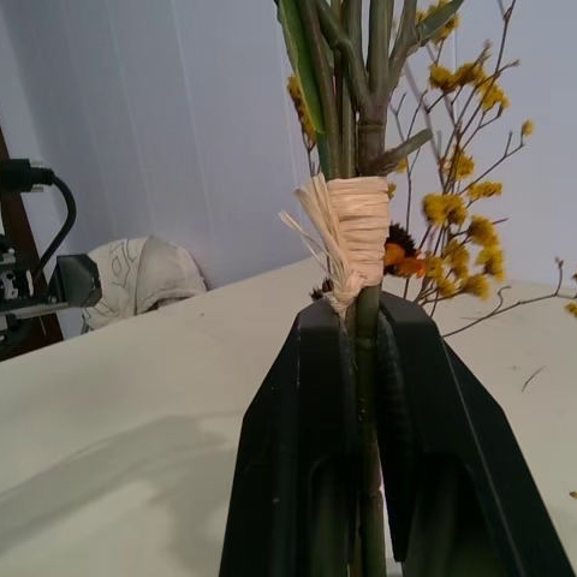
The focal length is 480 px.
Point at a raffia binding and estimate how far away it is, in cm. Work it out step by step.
Pixel: (346, 235)
Edge pixels: (319, 174), (379, 280)
Apparent size = sqrt((379 - 319)^2 + (280 - 174)^2) = 122 px
True size: about 2.3 cm
Distance from the camera = focal length * true size / apparent size = 480 * 2.3 / 122 = 9.0 cm
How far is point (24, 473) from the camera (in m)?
0.394
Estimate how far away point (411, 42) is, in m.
0.098
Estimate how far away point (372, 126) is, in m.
0.091
